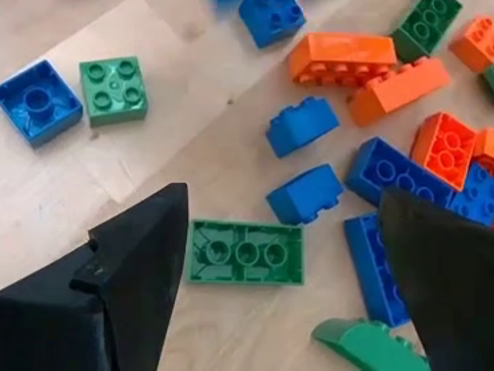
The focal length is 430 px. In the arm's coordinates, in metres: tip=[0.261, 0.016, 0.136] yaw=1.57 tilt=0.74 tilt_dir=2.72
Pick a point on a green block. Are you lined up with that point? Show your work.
Green block: at (243, 252)
Going straight down, the gripper lands at: (171, 248)
Gap right in the picture ≈ 0.037 m
Gap up in the picture ≈ -0.003 m
Picture right, in the arm's axes = (cos(yaw), sin(yaw)) = (cos(1.57), sin(1.57)) = (0.001, 1.000)
Picture up, in the arm's axes = (-sin(yaw), cos(yaw)) = (-1.000, 0.001)
Move = gap right · picture right + gap up · picture up = 0.037 · (0.001, 1.000) + (-0.003) · (-1.000, 0.001) = (0.003, 0.037) m
Target = tip + move = (0.261, 0.016) + (0.003, 0.037) = (0.264, 0.053) m
Length of the move = √(0.003² + 0.037²) = 0.037 m
Lined up (within 0.02 m)? 0.037 ≥ 0.02, so no
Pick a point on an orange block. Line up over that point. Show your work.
Orange block: at (335, 58)
Going straight down, the gripper lands at: (171, 248)
Gap right in the picture ≈ 0.094 m
Gap up in the picture ≈ 0.117 m
Picture right, in the arm's axes = (cos(yaw), sin(yaw)) = (cos(1.57), sin(1.57)) = (0.001, 1.000)
Picture up, in the arm's axes = (-sin(yaw), cos(yaw)) = (-1.000, 0.001)
Move = gap right · picture right + gap up · picture up = 0.094 · (0.001, 1.000) + 0.117 · (-1.000, 0.001) = (-0.117, 0.094) m
Target = tip + move = (0.261, 0.016) + (-0.117, 0.094) = (0.144, 0.110) m
Length of the move = √((-0.117)² + 0.094²) = 0.150 m
Already lined up (within 0.02 m)? 0.150 ≥ 0.02, so no
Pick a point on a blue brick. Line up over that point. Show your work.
Blue brick: at (42, 106)
Going straight down, the gripper lands at: (171, 248)
Gap right in the picture ≈ -0.074 m
Gap up in the picture ≈ 0.071 m
Picture right, in the arm's axes = (cos(yaw), sin(yaw)) = (cos(1.57), sin(1.57)) = (0.001, 1.000)
Picture up, in the arm's axes = (-sin(yaw), cos(yaw)) = (-1.000, 0.001)
Move = gap right · picture right + gap up · picture up = -0.074 · (0.001, 1.000) + 0.071 · (-1.000, 0.001) = (-0.071, -0.074) m
Target = tip + move = (0.261, 0.016) + (-0.071, -0.074) = (0.190, -0.058) m
Length of the move = √((-0.071)² + (-0.074)²) = 0.103 m
Already lined up (within 0.02 m)? 0.103 ≥ 0.02, so no
